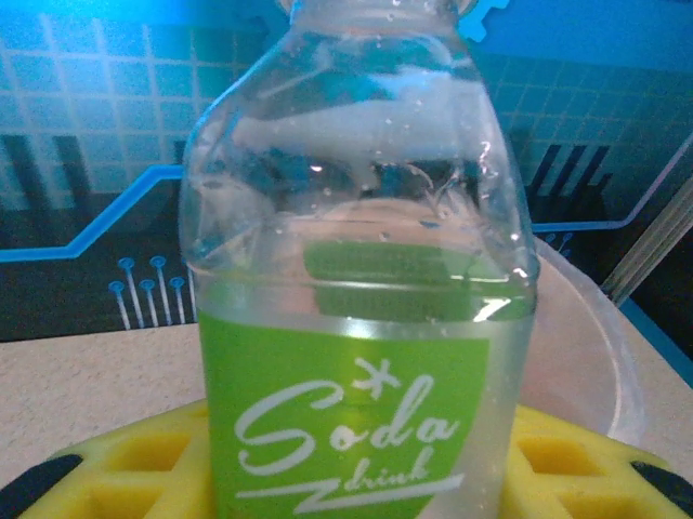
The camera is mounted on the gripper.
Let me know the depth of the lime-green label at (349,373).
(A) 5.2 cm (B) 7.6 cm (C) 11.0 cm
(A)
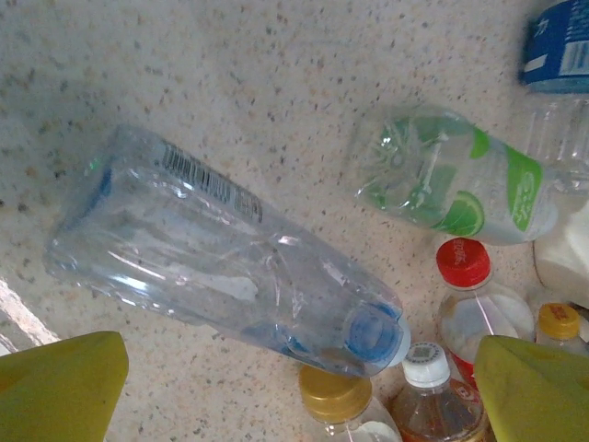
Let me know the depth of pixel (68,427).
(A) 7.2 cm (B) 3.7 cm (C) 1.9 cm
(A)
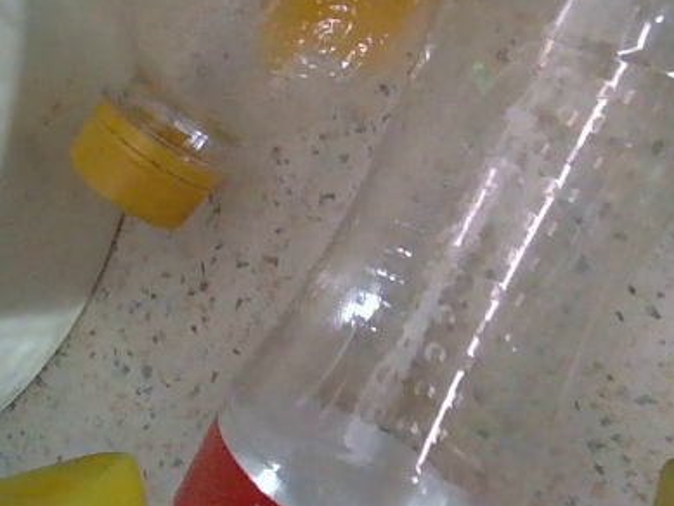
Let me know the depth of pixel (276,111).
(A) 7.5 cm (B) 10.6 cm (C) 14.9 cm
(C)
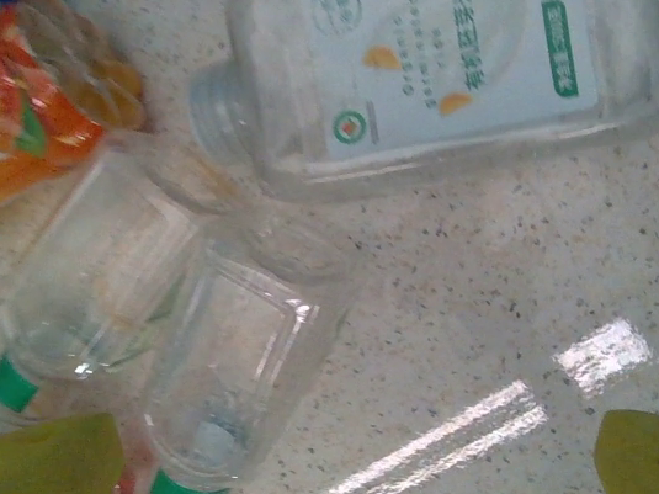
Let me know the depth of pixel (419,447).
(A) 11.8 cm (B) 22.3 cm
(B)
